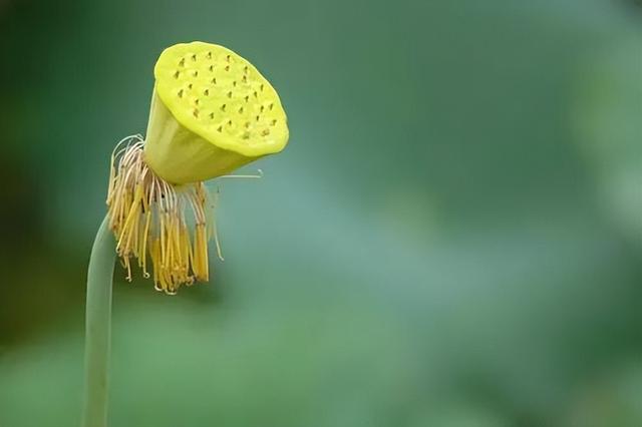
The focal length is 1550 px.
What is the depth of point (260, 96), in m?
0.537
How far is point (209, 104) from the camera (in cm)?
51.9
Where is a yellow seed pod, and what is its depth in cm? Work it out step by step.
Location: (210, 114)
Edges: (144, 150), (269, 82)
Size in pixels = √((269 - 144)² + (150 - 82)²) = 142 px
Actual size ≈ 4.8 cm
Depth = focal length · actual size / size in pixels = 1550 · 4.8 / 142 = 52.4 cm
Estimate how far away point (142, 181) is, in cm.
55.6
